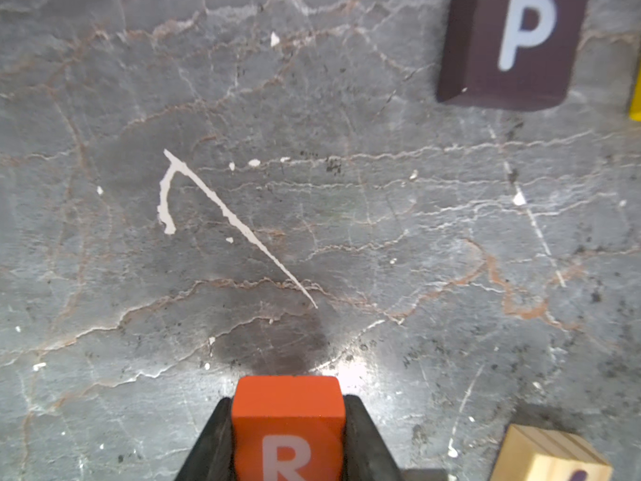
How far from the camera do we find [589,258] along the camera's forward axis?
12.1 cm

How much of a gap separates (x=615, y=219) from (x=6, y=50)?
203mm

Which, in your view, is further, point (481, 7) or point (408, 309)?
point (408, 309)

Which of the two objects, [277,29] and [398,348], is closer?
[277,29]

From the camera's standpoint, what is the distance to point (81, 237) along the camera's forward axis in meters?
0.10

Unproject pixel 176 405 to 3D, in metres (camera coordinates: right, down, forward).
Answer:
(-0.054, 0.058, 0.112)

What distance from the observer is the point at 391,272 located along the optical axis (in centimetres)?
11.3

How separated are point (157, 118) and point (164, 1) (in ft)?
0.10

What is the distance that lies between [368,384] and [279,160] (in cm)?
8.3

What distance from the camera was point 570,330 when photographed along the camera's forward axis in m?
0.13

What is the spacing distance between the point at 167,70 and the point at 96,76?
0.02 meters

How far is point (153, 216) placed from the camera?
99mm

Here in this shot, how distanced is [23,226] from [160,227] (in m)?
0.04

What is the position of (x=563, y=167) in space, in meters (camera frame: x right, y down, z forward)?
(0.080, -0.023, 0.114)

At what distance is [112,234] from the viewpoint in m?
0.10

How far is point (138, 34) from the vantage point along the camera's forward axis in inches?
3.49

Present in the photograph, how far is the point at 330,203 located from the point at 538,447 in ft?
0.36

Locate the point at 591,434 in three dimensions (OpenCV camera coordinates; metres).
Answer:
(0.106, 0.072, 0.136)

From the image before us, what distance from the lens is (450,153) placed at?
10.8 centimetres

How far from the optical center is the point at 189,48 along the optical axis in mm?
91
